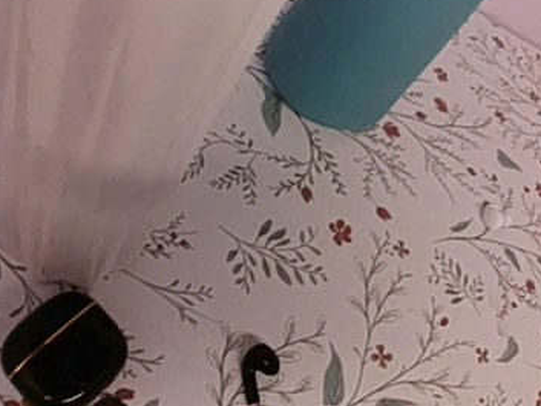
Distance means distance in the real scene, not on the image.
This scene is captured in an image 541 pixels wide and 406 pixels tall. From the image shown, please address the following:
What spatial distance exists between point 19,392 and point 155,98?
162 millimetres

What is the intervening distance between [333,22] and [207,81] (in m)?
0.184

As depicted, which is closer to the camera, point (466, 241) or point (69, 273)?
point (69, 273)

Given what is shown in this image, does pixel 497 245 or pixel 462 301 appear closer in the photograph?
pixel 462 301

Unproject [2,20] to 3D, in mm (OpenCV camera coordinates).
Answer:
(-62, -40, 104)

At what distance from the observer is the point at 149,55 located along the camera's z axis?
0.349ft

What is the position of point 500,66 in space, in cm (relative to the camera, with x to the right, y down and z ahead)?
(24.2, -14.4, 50.3)

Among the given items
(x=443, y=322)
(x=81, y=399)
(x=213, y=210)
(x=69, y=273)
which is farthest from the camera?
(x=443, y=322)

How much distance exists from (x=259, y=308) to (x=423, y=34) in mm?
175

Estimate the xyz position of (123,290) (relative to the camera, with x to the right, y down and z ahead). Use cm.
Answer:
(-7.2, 4.3, 24.9)

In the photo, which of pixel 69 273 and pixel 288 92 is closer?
pixel 69 273

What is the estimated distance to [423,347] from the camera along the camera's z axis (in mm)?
305

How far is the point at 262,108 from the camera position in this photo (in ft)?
1.105

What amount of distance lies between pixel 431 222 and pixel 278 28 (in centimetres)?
17.0

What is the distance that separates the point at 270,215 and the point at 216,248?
0.135 ft

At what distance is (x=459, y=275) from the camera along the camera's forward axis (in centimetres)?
34.5

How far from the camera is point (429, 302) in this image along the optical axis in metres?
0.323

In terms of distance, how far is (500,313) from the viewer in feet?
1.130

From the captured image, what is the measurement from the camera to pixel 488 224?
377 millimetres

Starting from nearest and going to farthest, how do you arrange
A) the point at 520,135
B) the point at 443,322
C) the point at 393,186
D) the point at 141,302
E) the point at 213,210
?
the point at 141,302 → the point at 213,210 → the point at 443,322 → the point at 393,186 → the point at 520,135

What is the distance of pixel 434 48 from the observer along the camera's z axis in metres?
0.287

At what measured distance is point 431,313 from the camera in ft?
1.048

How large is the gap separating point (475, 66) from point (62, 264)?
427 millimetres
